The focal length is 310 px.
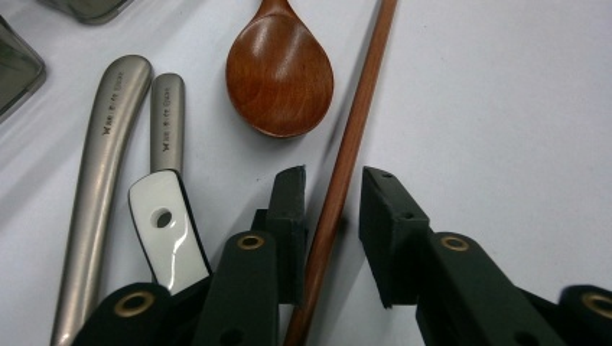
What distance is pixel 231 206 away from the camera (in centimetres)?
11.3

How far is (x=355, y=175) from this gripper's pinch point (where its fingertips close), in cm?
1.4

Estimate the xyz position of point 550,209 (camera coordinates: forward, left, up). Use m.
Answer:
(0.121, -0.096, -0.014)

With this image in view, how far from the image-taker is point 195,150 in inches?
4.76

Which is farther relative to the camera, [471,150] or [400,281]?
[471,150]

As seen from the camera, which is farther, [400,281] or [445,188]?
[445,188]

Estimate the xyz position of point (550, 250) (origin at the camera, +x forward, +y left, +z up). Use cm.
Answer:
(11.5, -9.0, -2.9)

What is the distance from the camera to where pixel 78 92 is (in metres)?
0.127

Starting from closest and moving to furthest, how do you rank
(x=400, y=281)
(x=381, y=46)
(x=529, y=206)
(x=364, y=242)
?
(x=400, y=281), (x=364, y=242), (x=529, y=206), (x=381, y=46)

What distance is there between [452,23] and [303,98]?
0.324 feet

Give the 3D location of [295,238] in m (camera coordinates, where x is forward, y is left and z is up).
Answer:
(0.072, 0.002, -0.015)

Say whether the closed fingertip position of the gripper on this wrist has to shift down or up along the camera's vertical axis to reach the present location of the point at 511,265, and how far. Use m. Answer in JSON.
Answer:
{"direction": "down", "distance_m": 0.026}

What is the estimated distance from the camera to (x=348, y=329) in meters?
0.100

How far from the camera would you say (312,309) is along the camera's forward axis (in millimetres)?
97

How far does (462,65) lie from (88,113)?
0.165m

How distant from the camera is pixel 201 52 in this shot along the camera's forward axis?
0.459 ft

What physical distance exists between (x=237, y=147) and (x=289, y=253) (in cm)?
6.1

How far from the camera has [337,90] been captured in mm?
137

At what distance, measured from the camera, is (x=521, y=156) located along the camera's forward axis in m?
0.130

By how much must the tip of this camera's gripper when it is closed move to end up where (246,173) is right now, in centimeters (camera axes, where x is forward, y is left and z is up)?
(0.5, 3.2, 0.7)

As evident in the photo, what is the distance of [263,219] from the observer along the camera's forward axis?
8.4 centimetres

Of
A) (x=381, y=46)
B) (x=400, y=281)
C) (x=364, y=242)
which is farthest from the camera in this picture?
(x=381, y=46)

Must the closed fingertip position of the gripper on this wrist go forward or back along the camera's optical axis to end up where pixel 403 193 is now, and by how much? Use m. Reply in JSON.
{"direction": "back", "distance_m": 0.033}

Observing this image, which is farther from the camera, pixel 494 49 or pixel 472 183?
pixel 494 49

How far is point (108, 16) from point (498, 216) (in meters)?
0.187

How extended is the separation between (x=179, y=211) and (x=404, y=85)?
0.107 meters

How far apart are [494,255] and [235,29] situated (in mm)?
145
